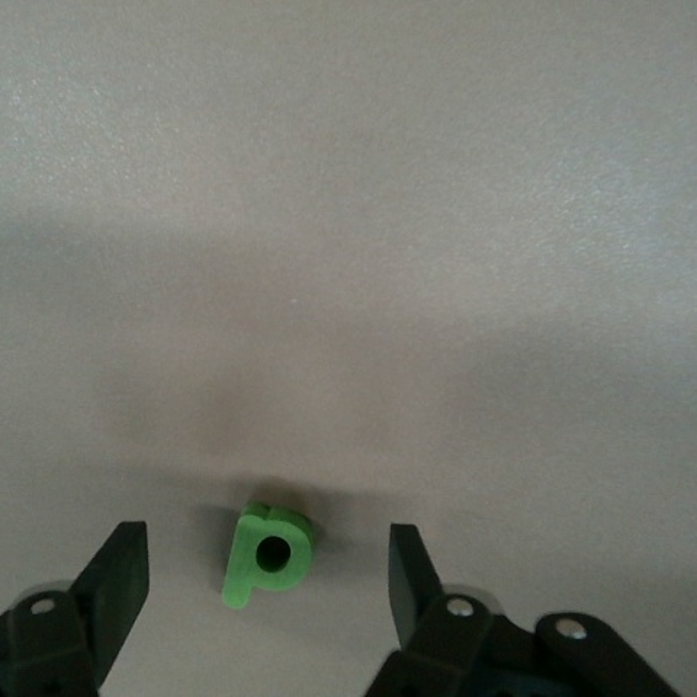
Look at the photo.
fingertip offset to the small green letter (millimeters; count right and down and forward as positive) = [2, -5, 9]
